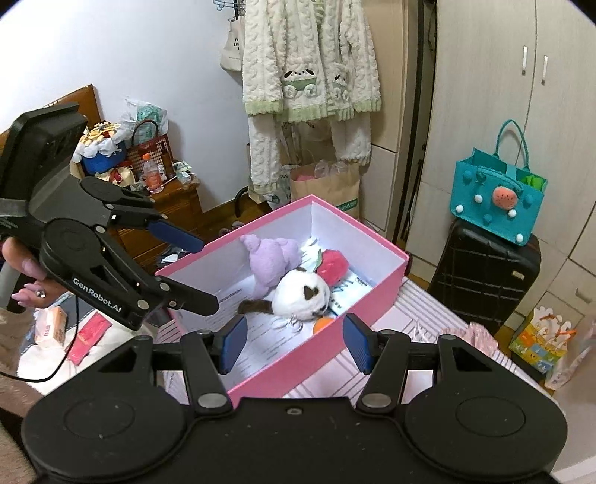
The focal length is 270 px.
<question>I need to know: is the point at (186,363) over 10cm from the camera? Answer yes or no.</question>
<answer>No</answer>
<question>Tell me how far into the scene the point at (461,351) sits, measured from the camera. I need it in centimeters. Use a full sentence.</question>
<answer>From the lens, the point at (461,351) is about 7.5cm away.</answer>
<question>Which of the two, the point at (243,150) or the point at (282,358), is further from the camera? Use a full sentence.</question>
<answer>Between the point at (243,150) and the point at (282,358), the greater distance from the camera belongs to the point at (243,150).</answer>
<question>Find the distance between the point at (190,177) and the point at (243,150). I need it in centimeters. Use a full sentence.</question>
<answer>The real-world distance between the point at (190,177) and the point at (243,150) is approximately 58.6cm.</answer>
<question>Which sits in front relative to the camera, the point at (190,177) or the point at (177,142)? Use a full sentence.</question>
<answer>Looking at the point at (190,177) and the point at (177,142), the camera sits closer to the point at (190,177).</answer>
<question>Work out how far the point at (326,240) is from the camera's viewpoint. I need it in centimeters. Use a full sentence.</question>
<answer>The camera depth at the point at (326,240) is 49.3cm.</answer>
